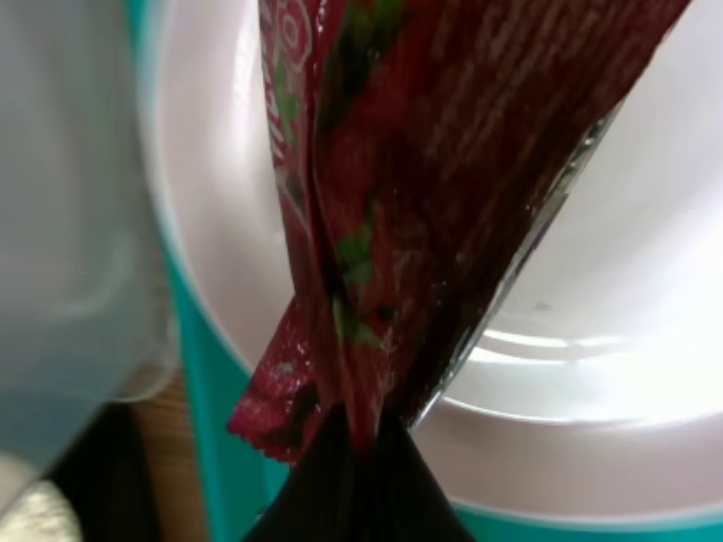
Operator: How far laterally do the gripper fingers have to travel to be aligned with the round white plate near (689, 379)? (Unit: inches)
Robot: 3 inches to the right
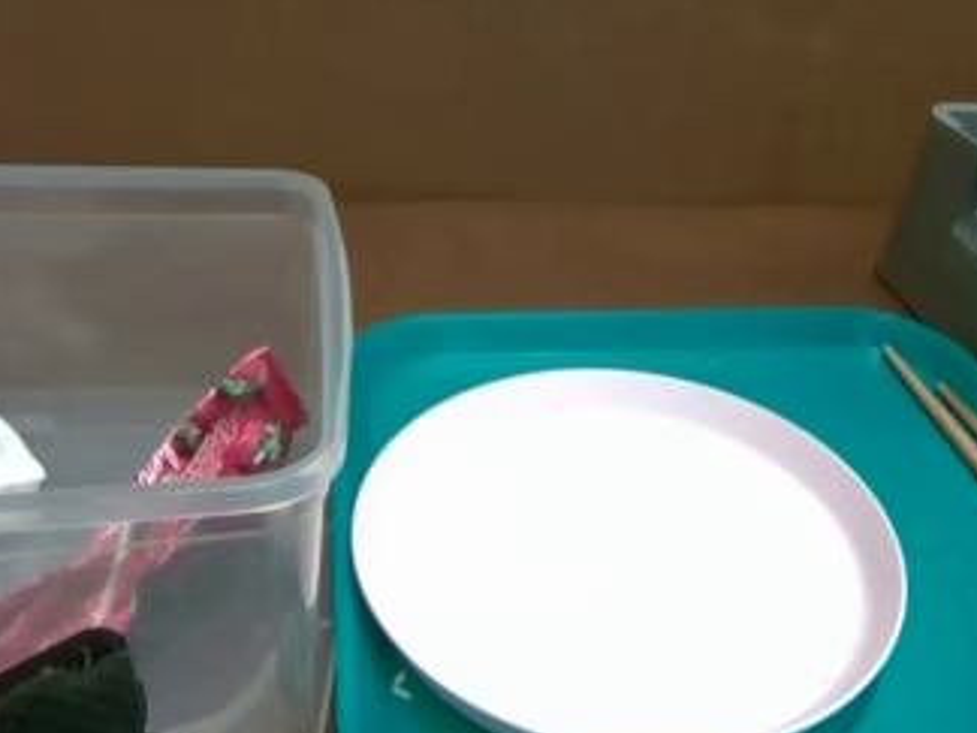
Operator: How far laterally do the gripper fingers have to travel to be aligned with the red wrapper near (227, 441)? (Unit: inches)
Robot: 5 inches to the left
